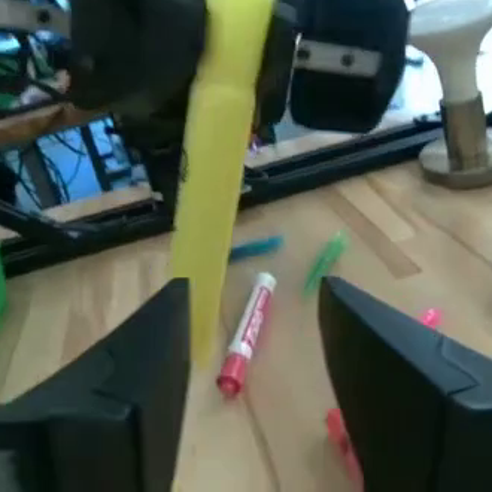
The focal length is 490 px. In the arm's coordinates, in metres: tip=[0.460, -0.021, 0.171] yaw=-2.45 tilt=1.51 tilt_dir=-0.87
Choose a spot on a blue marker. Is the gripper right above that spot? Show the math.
Blue marker: at (255, 248)
Where the gripper would land: below the picture
Offset right in the picture ≈ -0.018 m
Offset up in the picture ≈ 0.331 m
Picture right, in the arm's axes = (cos(yaw), sin(yaw)) = (cos(-2.45), sin(-2.45)) = (-0.770, -0.638)
Picture up, in the arm's axes = (-sin(yaw), cos(yaw)) = (0.638, -0.770)
Move = offset right × picture right + offset up × picture up = -0.018 × (-0.770, -0.638) + 0.331 × (0.638, -0.770) = (0.225, -0.243) m
New position = tip + move = (0.460, -0.021) + (0.225, -0.243) = (0.685, -0.264) m
Distance to move = √(0.225² + (-0.243)²) = 0.331 m
Lined up (within 0.02 m)? 0.331 ≥ 0.02, so no
